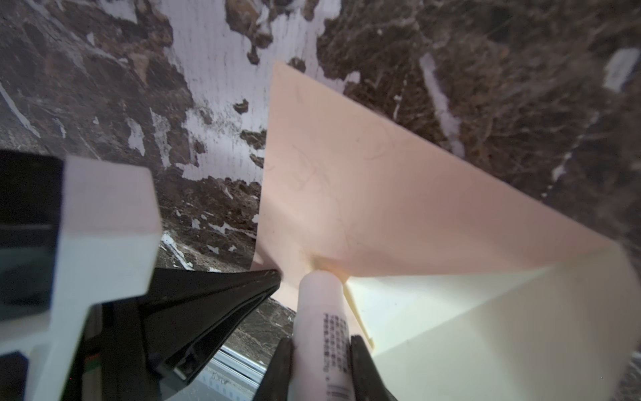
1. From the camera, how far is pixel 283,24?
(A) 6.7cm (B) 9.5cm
B
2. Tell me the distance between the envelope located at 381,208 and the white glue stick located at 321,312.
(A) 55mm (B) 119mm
A
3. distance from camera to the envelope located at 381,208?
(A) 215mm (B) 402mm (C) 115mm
C
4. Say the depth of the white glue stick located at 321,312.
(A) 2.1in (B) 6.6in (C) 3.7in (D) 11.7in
C
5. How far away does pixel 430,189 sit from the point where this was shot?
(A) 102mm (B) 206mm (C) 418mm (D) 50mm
A
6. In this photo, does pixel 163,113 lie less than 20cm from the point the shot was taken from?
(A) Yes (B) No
A
